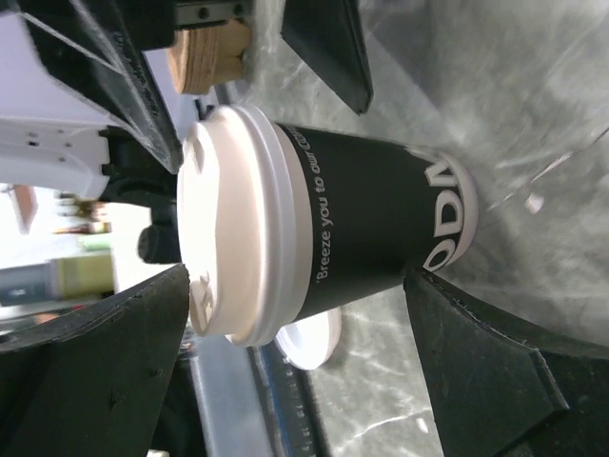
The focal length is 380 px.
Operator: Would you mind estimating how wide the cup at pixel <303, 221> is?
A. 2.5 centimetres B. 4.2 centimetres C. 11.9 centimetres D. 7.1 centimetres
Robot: D.
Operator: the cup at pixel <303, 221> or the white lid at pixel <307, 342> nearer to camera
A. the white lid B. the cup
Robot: B.
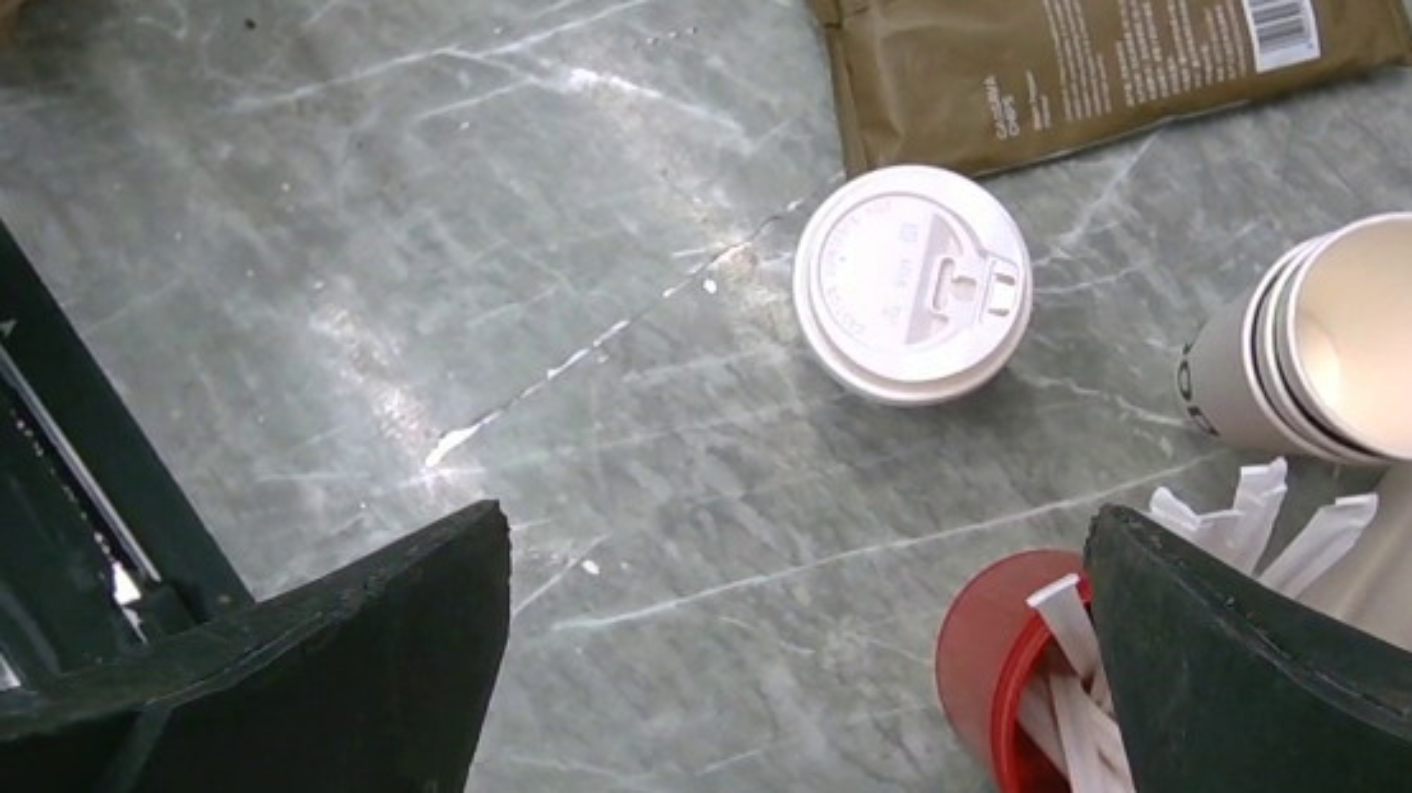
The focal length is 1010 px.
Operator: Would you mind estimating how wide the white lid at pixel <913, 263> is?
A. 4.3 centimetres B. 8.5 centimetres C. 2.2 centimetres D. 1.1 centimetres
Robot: B.
